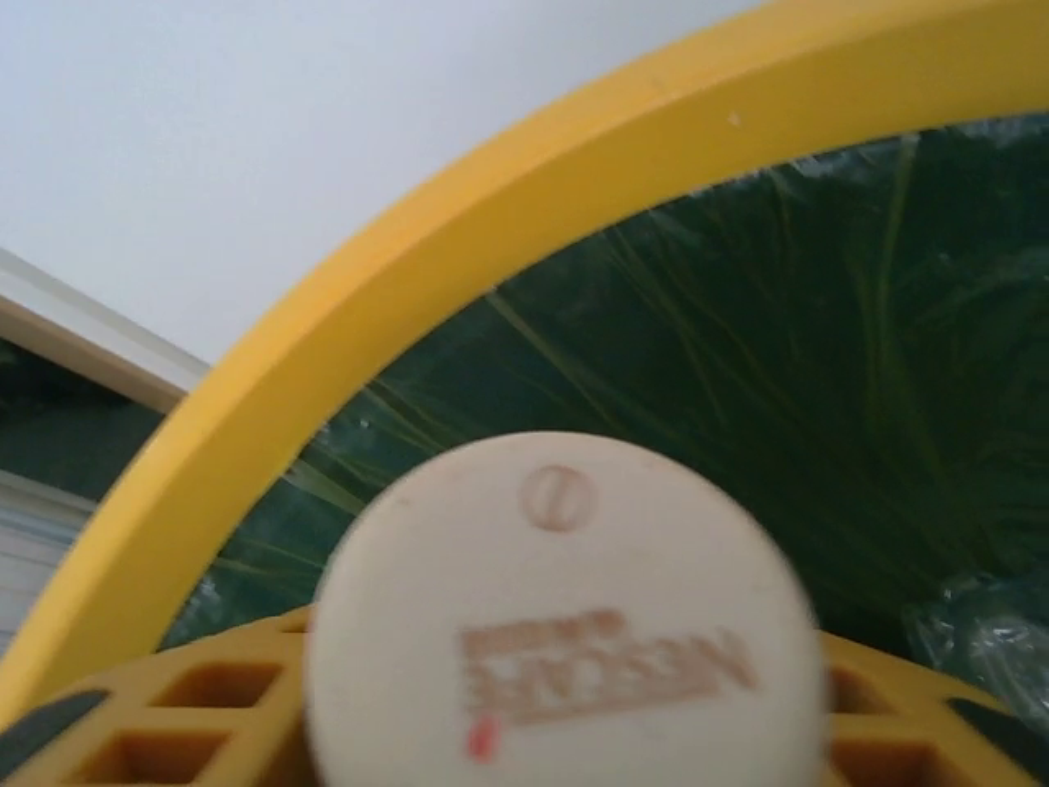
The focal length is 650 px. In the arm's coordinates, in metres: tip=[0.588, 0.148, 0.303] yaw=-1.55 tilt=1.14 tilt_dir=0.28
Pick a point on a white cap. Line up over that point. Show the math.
White cap: pixel (554, 610)
Spot straight below the gripper: (525, 622)
Error right in the picture ≈ 0.021 m
Error up in the picture ≈ -0.008 m
Picture right, in the arm's axes = (cos(yaw), sin(yaw)) = (cos(-1.55), sin(-1.55)) = (0.021, -1.000)
Picture up, in the arm's axes = (-sin(yaw), cos(yaw)) = (1.000, 0.021)
Move = error right × picture right + error up × picture up = 0.021 × (0.021, -1.000) + (-0.008) × (1.000, 0.021) = (-0.008, -0.021) m
Target = tip + move = (0.588, 0.148) + (-0.008, -0.021) = (0.580, 0.127) m
Distance to move = √((-0.008)² + (-0.021)²) = 0.022 m
Already lined up (within 0.02 m)? 0.022 ≥ 0.02, so no
